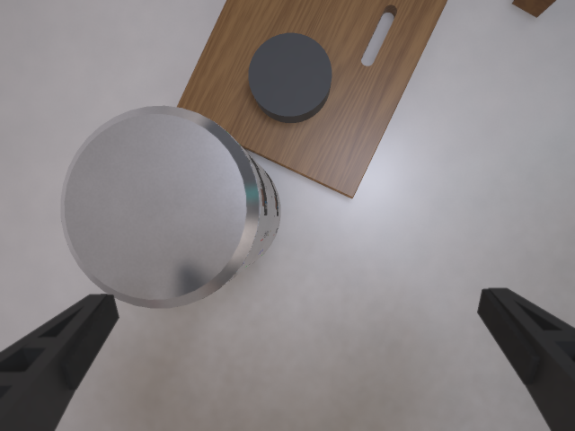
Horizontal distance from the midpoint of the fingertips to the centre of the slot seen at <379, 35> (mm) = 138
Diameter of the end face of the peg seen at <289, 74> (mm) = 47
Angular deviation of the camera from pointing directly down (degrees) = 3
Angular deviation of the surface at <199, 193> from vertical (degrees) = 90
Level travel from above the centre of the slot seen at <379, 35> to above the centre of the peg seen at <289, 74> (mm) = 59
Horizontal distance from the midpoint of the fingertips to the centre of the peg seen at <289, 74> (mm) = 103
